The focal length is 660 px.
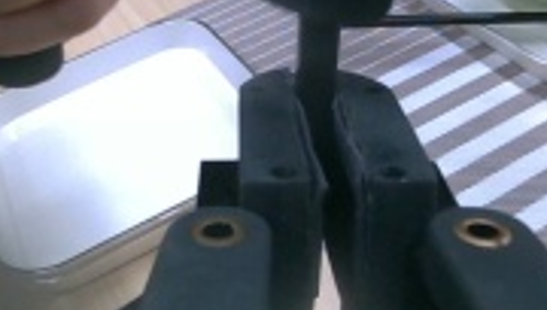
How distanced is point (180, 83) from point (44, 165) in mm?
91

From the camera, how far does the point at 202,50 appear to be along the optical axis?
405 millimetres

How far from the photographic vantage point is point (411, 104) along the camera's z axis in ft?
1.148

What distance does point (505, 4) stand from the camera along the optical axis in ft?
1.295

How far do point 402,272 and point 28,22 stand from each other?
0.117 m

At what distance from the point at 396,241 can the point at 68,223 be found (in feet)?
0.909

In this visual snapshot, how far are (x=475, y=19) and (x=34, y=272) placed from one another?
255 millimetres

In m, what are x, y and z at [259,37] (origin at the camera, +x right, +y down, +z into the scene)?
(-0.009, -0.075, 0.418)

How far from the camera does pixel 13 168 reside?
0.363m

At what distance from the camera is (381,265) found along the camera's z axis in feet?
0.247

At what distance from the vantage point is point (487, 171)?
31.0cm

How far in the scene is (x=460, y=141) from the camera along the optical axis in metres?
0.327

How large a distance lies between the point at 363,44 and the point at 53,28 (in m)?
0.264

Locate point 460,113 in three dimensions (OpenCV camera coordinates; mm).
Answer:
(95, -22, 339)

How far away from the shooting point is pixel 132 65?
0.411 meters

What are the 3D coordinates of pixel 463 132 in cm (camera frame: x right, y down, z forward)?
(9.3, -1.2, 33.0)

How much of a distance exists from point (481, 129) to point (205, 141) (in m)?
0.141

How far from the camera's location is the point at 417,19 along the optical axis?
36.3 cm
